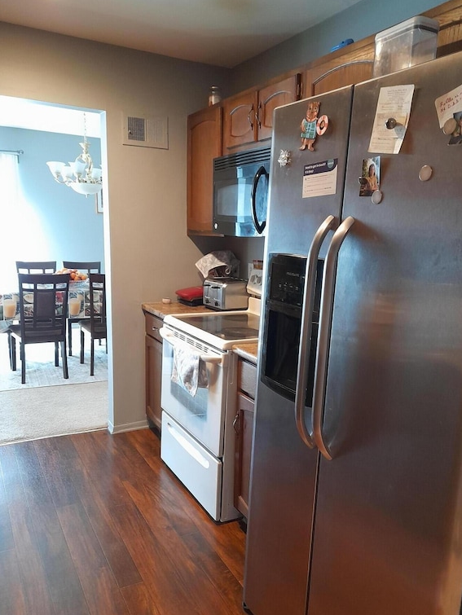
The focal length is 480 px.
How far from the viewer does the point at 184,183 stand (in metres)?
3.30

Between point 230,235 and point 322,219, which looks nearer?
point 322,219

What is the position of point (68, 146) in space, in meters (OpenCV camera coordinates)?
(-2.19, -2.17, 6.50)

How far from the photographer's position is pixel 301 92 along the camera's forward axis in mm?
2174

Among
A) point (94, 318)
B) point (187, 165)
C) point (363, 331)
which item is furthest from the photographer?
point (94, 318)

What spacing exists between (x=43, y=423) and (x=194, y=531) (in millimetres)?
1693

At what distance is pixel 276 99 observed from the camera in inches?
91.7

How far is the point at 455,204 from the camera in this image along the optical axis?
37.7 inches

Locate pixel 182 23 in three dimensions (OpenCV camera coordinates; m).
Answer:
(-0.25, -1.51, 2.58)

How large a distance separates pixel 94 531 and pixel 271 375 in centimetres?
131

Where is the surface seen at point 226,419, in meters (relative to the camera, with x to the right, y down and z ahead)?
(-0.02, 0.52, 2.19)

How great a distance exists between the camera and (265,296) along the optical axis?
156 cm

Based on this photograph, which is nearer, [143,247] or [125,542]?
[125,542]

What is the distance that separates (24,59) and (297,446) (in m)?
2.62

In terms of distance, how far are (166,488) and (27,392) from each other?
2.04 metres

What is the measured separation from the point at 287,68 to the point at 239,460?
220cm

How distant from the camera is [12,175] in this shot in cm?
621

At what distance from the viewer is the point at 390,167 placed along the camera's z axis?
3.60 feet

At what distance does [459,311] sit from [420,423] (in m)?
0.27

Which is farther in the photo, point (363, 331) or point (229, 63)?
point (229, 63)

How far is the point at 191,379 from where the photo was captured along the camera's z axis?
2290 millimetres

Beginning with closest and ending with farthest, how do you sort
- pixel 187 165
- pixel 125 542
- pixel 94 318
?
pixel 125 542 → pixel 187 165 → pixel 94 318

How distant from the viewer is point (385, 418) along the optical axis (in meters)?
1.12
